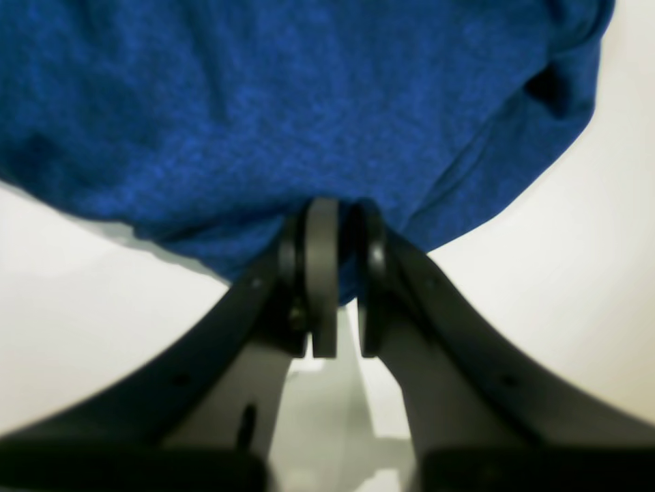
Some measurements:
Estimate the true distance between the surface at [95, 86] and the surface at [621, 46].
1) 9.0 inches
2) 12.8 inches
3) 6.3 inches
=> 1
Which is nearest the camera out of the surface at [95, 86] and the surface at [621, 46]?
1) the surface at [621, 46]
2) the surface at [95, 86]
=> 2
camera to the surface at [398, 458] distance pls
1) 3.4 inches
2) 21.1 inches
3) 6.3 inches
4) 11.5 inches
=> 3
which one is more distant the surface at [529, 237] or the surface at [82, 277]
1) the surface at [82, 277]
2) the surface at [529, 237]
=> 2
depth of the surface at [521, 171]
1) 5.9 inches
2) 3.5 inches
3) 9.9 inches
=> 1
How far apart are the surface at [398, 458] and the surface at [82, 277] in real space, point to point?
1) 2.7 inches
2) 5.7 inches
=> 2
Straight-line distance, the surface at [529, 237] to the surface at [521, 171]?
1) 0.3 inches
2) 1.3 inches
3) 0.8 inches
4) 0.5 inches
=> 2
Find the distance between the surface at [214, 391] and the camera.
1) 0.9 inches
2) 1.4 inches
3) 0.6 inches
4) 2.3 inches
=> 4
